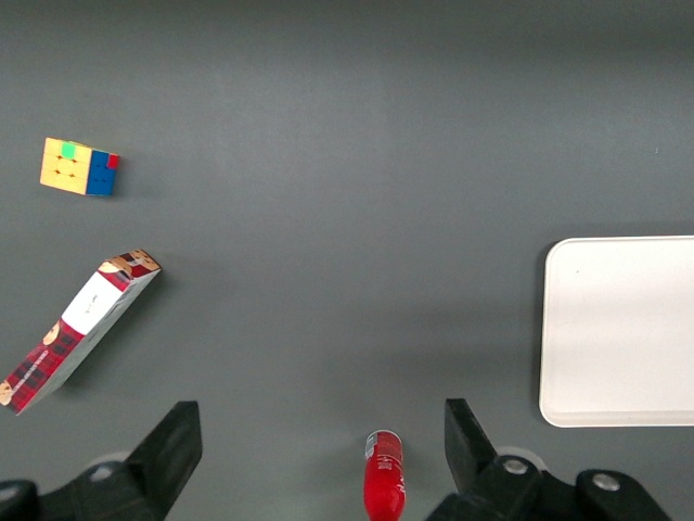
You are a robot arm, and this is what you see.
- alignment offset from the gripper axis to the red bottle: Right 5.6 cm, then down 25.8 cm.
